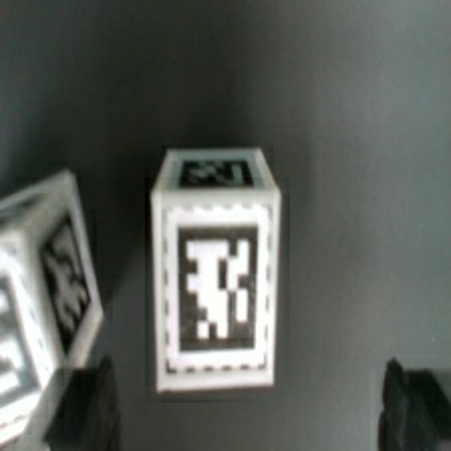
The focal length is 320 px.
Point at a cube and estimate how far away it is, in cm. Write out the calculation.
Location: (216, 212)
Edge pixels: (153, 271), (276, 267)
Size in pixels = √((276 - 153)² + (271 - 267)²) = 123 px
Actual size ≈ 3.1 cm
Depth = focal length × actual size / size in pixels = 320 × 3.1 / 123 = 8.1 cm
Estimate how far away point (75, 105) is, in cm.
10.0
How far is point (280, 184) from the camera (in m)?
0.11
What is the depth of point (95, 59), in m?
0.10
